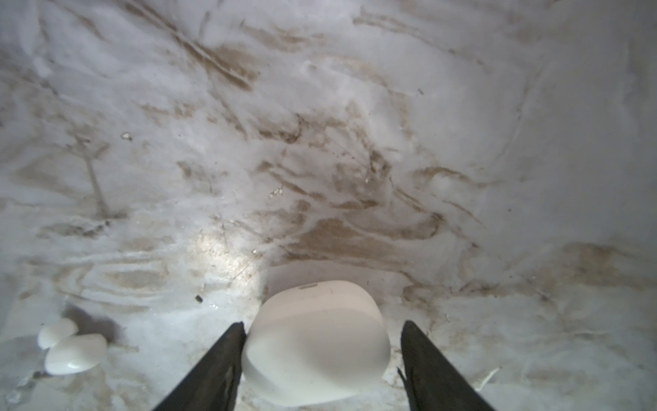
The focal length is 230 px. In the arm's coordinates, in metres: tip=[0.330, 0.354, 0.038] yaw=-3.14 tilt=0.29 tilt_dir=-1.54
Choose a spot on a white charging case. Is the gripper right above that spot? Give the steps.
White charging case: pixel (317, 341)
Going straight down, the gripper lands at: (321, 334)
Gap right in the image: about -0.001 m
Gap up in the image: about 0.005 m, after correcting for the viewing angle (in raw pixels, the point is below the landing spot)
Image right, in the arm's axes = (cos(yaw), sin(yaw)) = (cos(-3.14), sin(-3.14)) = (-1.000, -0.002)
Image up, in the arm's axes = (-sin(yaw), cos(yaw)) = (0.002, -1.000)
Move = gap right * image right + gap up * image up = -0.001 * (-1.000, -0.002) + 0.005 * (0.002, -1.000) = (0.001, -0.005) m
New position = tip + move = (0.330, 0.354) + (0.001, -0.005) = (0.331, 0.349) m
Length of the move = sqrt(0.001^2 + (-0.005)^2) = 0.005 m
Lined up (within 0.02 m)? 0.005 < 0.02, so yes
